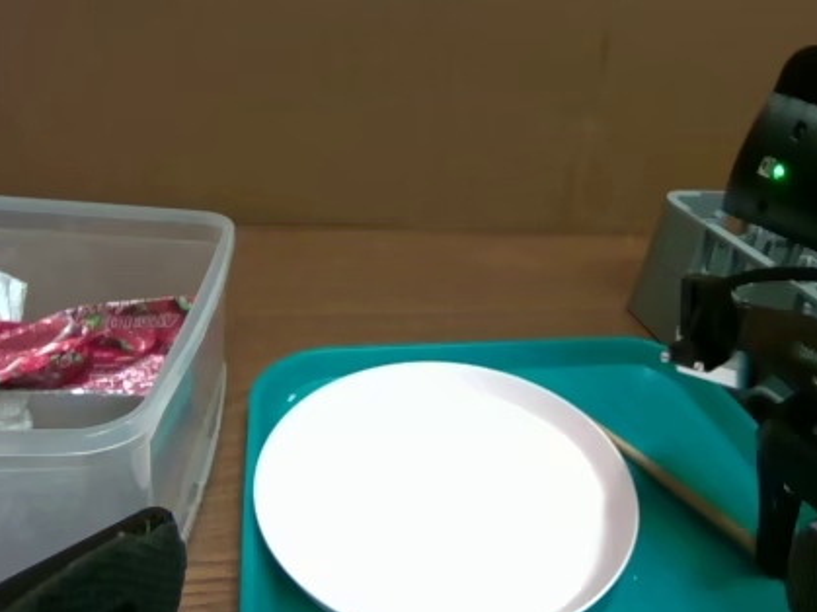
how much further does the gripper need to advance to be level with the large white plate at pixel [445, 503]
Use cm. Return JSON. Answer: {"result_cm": 17.6}
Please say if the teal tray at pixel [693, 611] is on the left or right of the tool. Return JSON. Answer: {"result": "right"}
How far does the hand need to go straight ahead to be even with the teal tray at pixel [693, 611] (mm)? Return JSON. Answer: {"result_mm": 131}
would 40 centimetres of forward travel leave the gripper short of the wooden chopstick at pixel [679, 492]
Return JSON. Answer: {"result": false}
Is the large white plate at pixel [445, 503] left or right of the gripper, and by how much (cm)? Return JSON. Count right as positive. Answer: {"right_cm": -2.1}
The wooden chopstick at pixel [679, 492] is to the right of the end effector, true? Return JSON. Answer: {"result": true}
